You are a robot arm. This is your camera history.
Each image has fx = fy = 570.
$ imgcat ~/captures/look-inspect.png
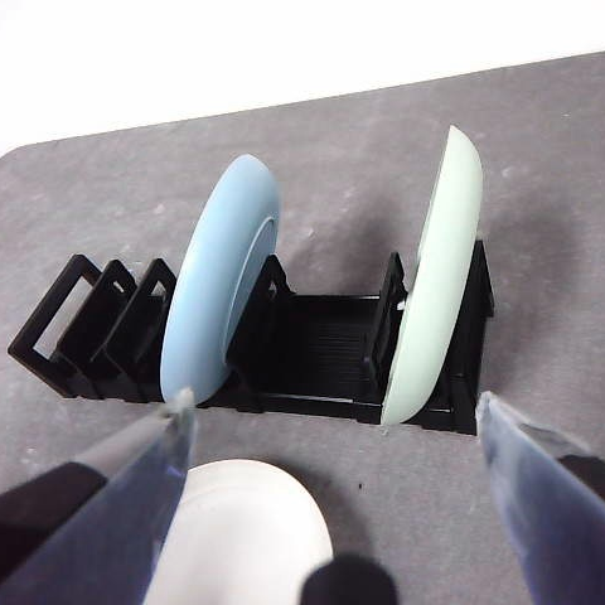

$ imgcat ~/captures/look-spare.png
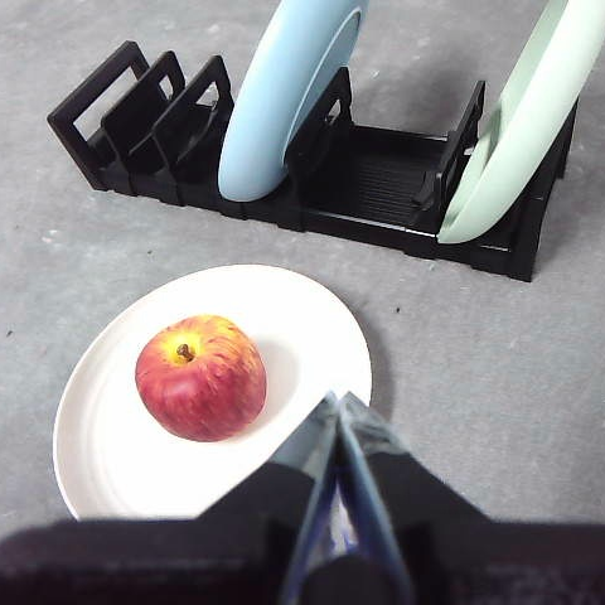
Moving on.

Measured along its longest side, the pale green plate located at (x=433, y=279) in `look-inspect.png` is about 0.17 m.
